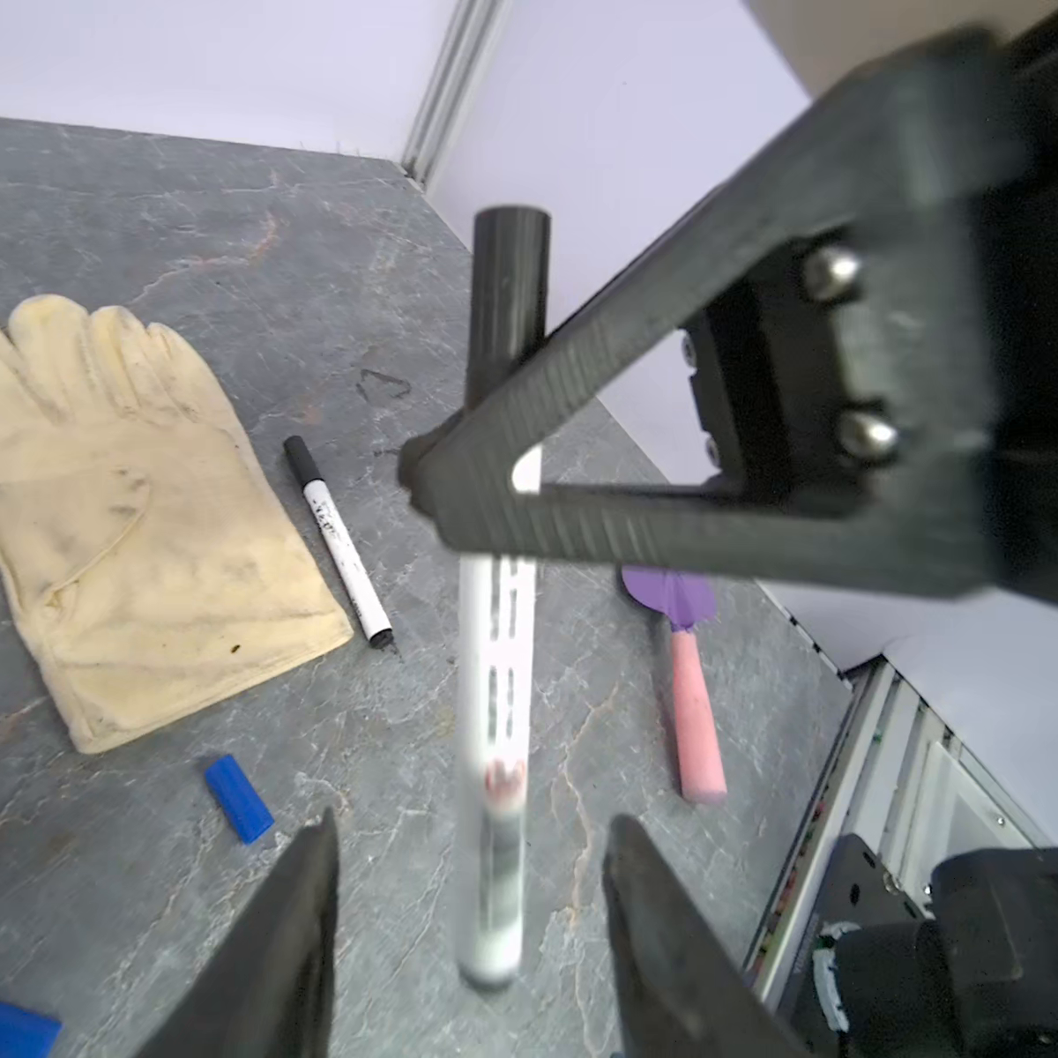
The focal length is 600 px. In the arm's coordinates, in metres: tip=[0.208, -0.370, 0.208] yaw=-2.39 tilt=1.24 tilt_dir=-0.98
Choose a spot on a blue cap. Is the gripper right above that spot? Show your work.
Blue cap: at (226, 780)
Going straight down, the gripper lands at: (233, 1003)
Error right in the picture ≈ -0.021 m
Error up in the picture ≈ 0.069 m
Picture right, in the arm's axes = (cos(yaw), sin(yaw)) = (cos(-2.39), sin(-2.39)) = (-0.731, -0.683)
Picture up, in the arm's axes = (-sin(yaw), cos(yaw)) = (0.683, -0.731)
Move = error right × picture right + error up × picture up = -0.021 × (-0.731, -0.683) + 0.069 × (0.683, -0.731) = (0.062, -0.036) m
Goal = tip + move = (0.208, -0.370) + (0.062, -0.036) = (0.270, -0.406) m
Distance to move = √(0.062² + (-0.036)²) = 0.072 m
Lined up (within 0.02 m)? 0.072 ≥ 0.02, so no
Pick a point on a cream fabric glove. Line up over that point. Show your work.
Cream fabric glove: at (167, 592)
Going straight down, the gripper lands at: (233, 1003)
Error right in the picture ≈ -0.069 m
Error up in the picture ≈ 0.146 m
Picture right, in the arm's axes = (cos(yaw), sin(yaw)) = (cos(-2.39), sin(-2.39)) = (-0.731, -0.683)
Picture up, in the arm's axes = (-sin(yaw), cos(yaw)) = (0.683, -0.731)
Move = error right × picture right + error up × picture up = -0.069 × (-0.731, -0.683) + 0.146 × (0.683, -0.731) = (0.150, -0.060) m
Goal = tip + move = (0.208, -0.370) + (0.150, -0.060) = (0.358, -0.430) m
Distance to move = √(0.150² + (-0.060)²) = 0.162 m
Lined up already (within 0.02 m)? 0.162 ≥ 0.02, so no
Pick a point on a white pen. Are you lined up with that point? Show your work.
White pen: at (378, 629)
Going straight down, the gripper lands at: (233, 1003)
Error right in the picture ≈ 0.037 m
Error up in the picture ≈ 0.150 m
Picture right, in the arm's axes = (cos(yaw), sin(yaw)) = (cos(-2.39), sin(-2.39)) = (-0.731, -0.683)
Picture up, in the arm's axes = (-sin(yaw), cos(yaw)) = (0.683, -0.731)
Move = error right × picture right + error up × picture up = 0.037 × (-0.731, -0.683) + 0.150 × (0.683, -0.731) = (0.075, -0.135) m
Goal = tip + move = (0.208, -0.370) + (0.075, -0.135) = (0.283, -0.505) m
Distance to move = √(0.075² + (-0.135)²) = 0.154 m
Lined up (within 0.02 m)? 0.154 ≥ 0.02, so no
